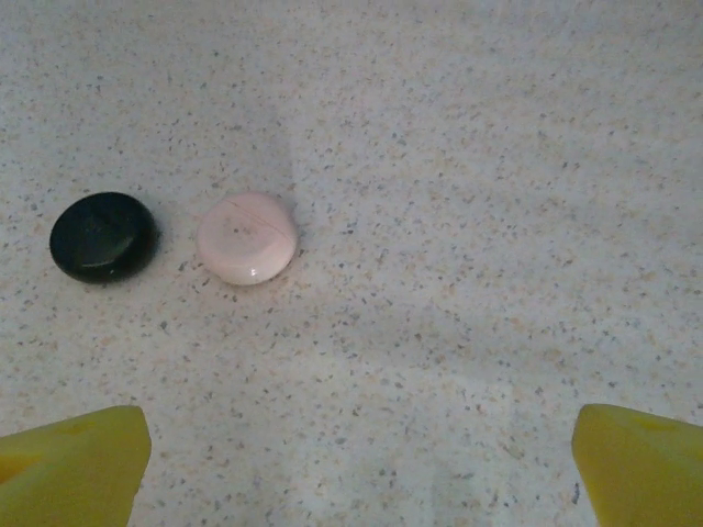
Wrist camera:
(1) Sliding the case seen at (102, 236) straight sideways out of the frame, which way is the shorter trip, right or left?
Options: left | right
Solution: left
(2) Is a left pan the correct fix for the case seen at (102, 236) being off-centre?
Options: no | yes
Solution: yes
